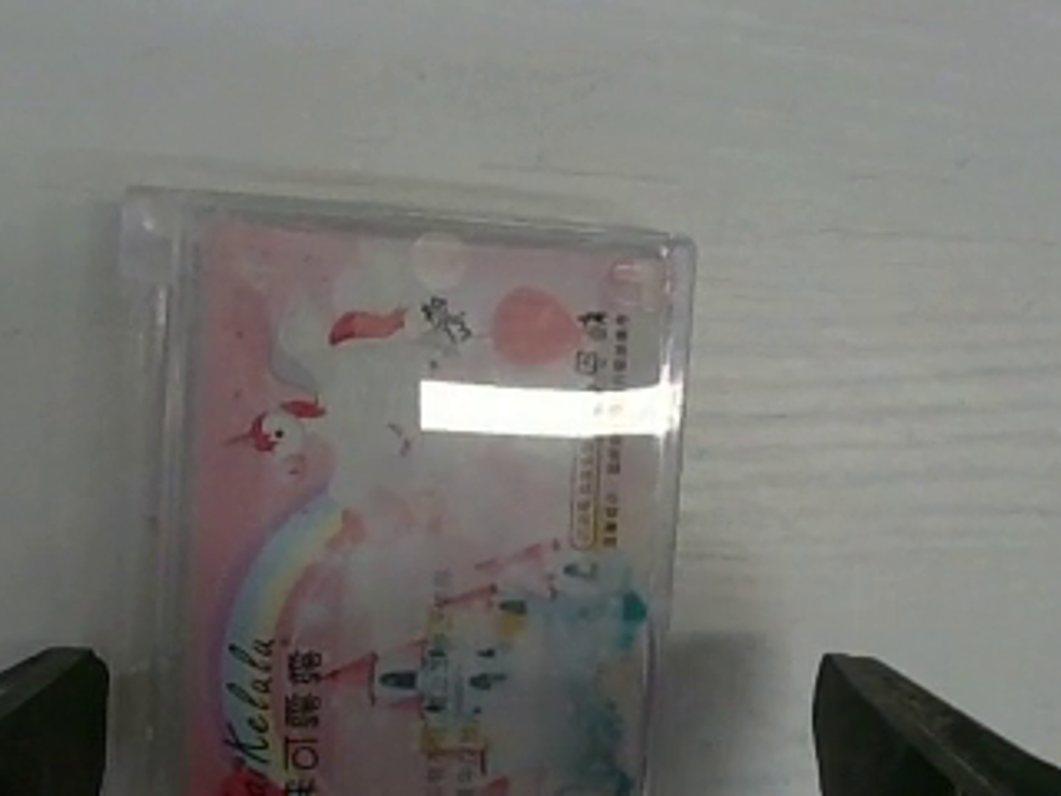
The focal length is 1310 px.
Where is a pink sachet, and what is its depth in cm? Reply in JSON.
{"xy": [402, 757], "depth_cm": 14.8}
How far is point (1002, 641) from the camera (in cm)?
16.9
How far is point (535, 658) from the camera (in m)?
0.15
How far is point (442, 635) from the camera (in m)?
0.15
